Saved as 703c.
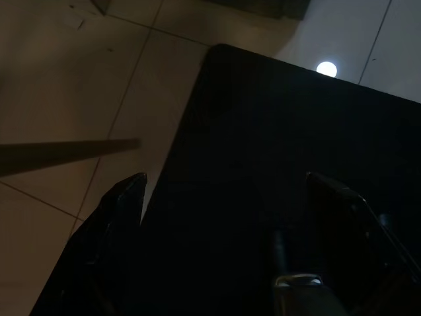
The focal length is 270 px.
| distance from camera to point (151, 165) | 683 millimetres. |
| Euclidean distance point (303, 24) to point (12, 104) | 862 millimetres. |
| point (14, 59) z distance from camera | 829 millimetres. |
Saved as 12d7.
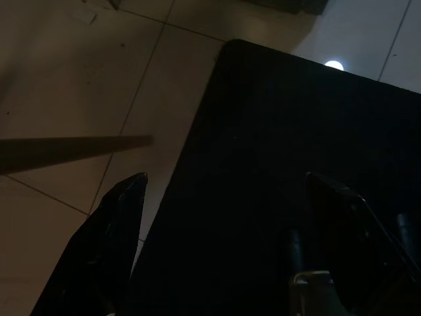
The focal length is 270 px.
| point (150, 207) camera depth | 662 millimetres. |
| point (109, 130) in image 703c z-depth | 731 millimetres. |
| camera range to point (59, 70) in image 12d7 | 802 millimetres. |
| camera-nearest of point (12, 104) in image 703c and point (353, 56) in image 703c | Point (353, 56) in image 703c. |
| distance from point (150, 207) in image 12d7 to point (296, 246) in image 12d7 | 350 millimetres. |
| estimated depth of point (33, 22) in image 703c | 823 millimetres. |
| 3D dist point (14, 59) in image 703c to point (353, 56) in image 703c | 960 millimetres. |
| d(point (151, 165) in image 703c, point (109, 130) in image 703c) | 163 millimetres. |
